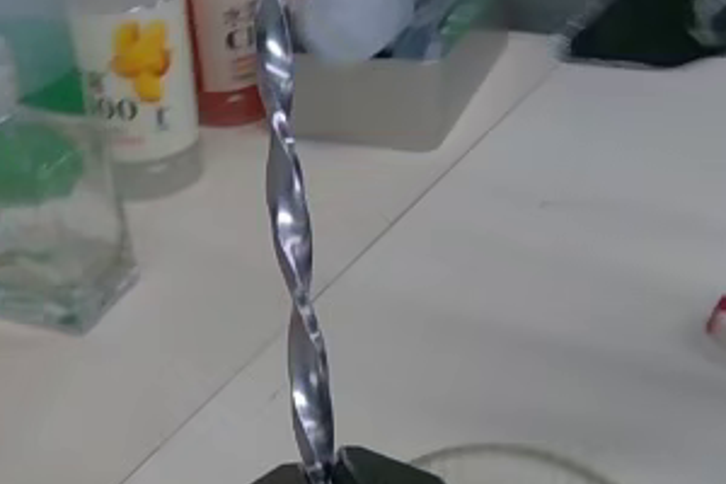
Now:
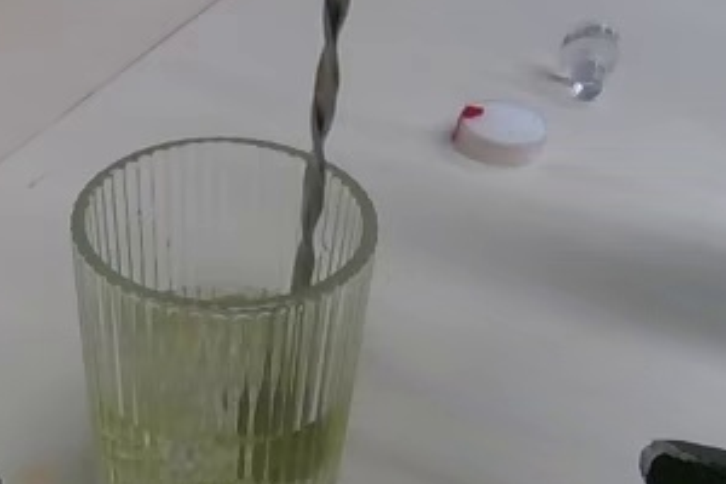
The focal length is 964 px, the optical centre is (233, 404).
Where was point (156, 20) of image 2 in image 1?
[386, 198]
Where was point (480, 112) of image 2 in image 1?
out of view
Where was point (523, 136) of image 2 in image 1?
out of view
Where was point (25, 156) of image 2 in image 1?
[267, 360]
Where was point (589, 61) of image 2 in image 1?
out of view
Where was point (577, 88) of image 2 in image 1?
out of view
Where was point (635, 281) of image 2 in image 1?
out of view
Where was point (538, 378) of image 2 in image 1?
out of view
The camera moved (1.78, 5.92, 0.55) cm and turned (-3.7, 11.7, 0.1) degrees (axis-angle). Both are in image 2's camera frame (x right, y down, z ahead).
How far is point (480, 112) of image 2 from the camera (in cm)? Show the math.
Same point in image 1: out of view, so can't triangulate
Estimated depth ~ 41.6 cm
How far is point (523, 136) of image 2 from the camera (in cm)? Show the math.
Same point in image 1: out of view, so can't triangulate
Estimated depth ~ 40.7 cm
